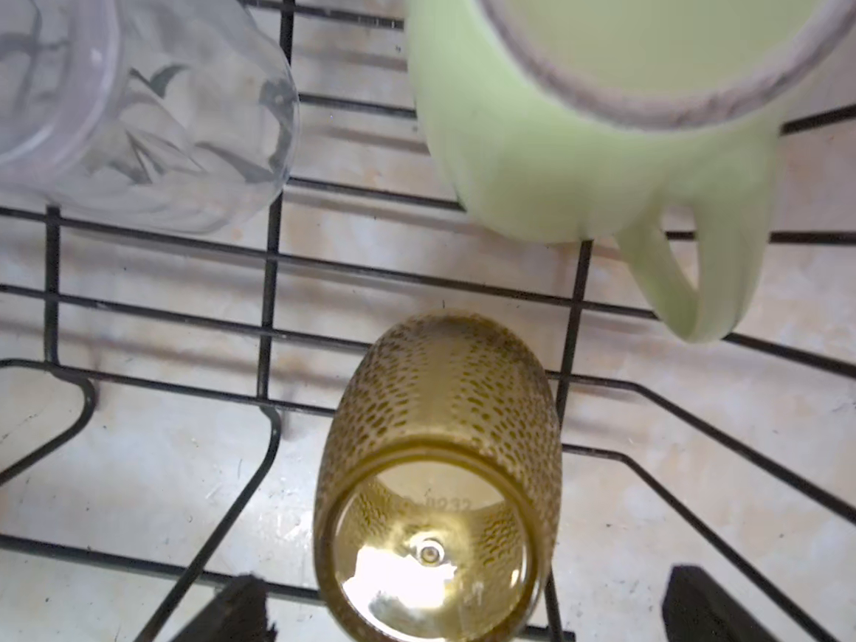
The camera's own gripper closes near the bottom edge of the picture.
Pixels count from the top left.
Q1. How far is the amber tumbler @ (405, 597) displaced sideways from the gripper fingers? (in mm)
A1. 13 mm left.

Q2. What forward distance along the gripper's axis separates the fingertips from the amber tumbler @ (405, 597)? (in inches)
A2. Approx. 0.6 in.

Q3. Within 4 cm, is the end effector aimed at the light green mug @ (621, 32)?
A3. No.

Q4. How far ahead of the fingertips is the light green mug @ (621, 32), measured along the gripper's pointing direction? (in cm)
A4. Approx. 1.2 cm.

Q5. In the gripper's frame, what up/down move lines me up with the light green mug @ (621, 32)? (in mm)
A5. 91 mm up.

